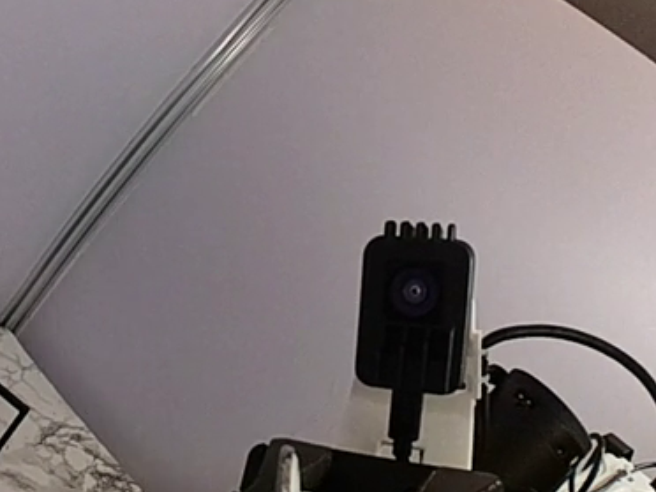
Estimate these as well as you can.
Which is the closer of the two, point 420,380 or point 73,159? Point 420,380.
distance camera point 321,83 0.856m.
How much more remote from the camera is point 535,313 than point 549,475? 0.499m.
